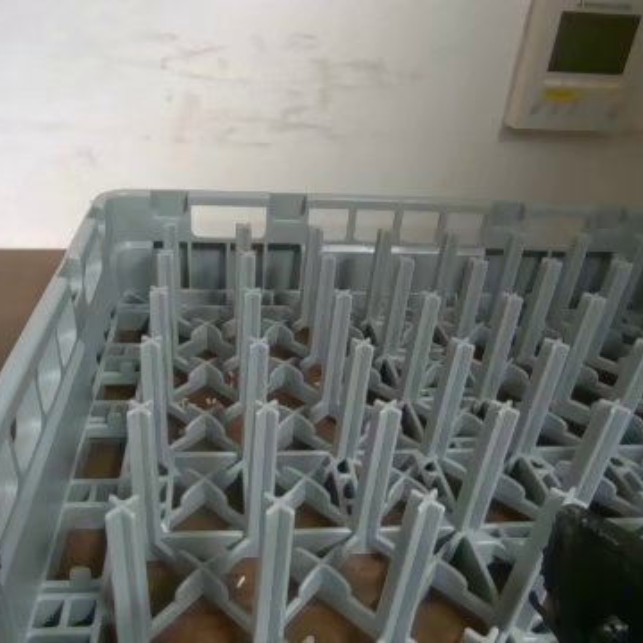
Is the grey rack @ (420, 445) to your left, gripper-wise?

No.

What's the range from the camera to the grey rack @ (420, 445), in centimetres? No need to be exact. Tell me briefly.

Roughly 34 cm.

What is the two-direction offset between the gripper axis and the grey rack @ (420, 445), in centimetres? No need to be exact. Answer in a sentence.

Go 9 cm right and 14 cm down.

